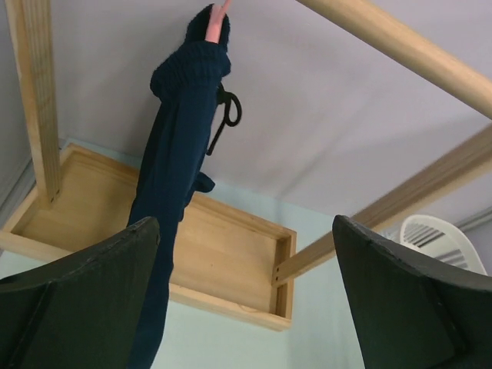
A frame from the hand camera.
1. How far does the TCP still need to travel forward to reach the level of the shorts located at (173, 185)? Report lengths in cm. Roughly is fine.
Something like 7 cm.
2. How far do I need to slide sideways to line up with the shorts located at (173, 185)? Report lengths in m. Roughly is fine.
0.06 m left.
